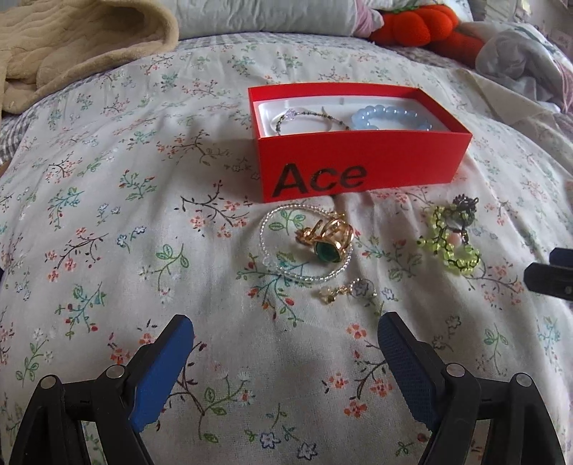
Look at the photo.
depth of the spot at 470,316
~12.9 cm
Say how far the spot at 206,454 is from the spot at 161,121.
~32.6 cm
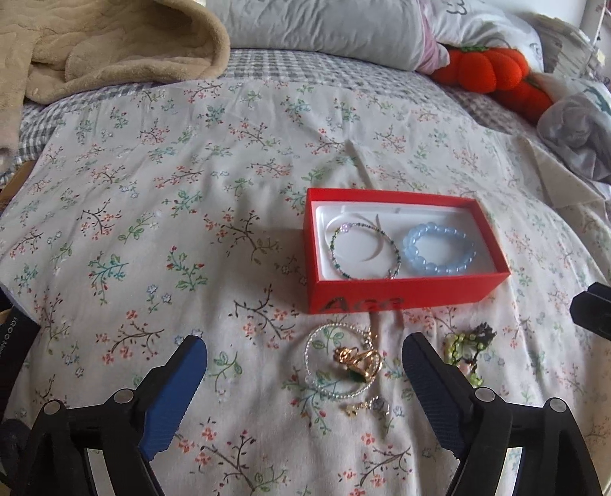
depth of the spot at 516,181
~43.6 cm
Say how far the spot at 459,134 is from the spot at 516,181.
~15.8 cm
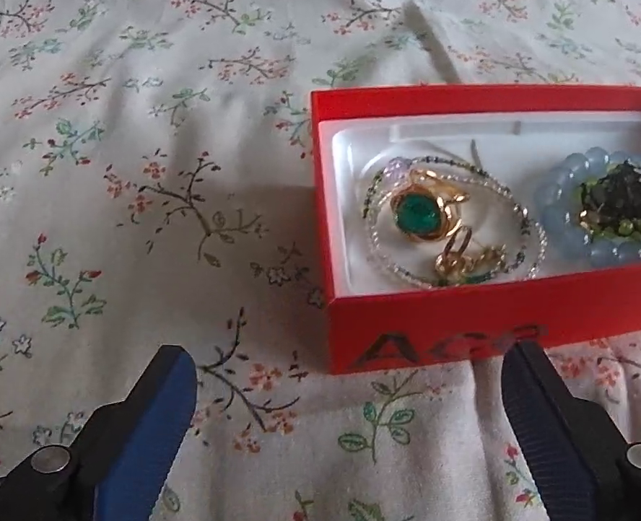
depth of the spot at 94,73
~29.1 cm
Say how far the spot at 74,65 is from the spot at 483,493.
~32.8 cm
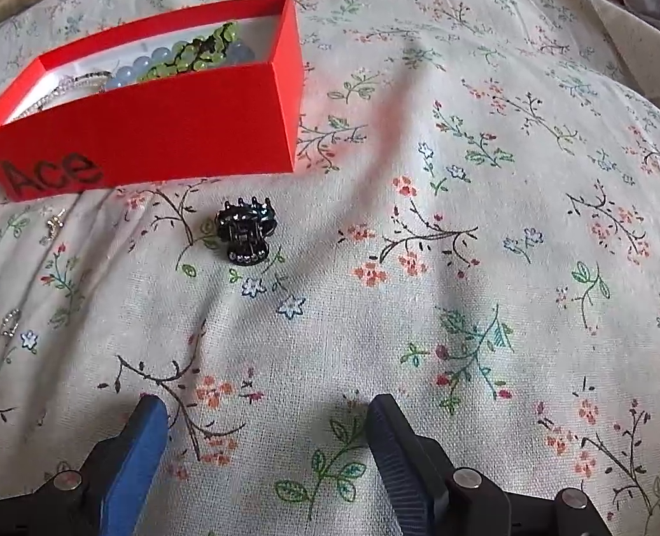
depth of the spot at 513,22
~32.3 cm
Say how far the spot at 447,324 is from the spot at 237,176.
~11.0 cm
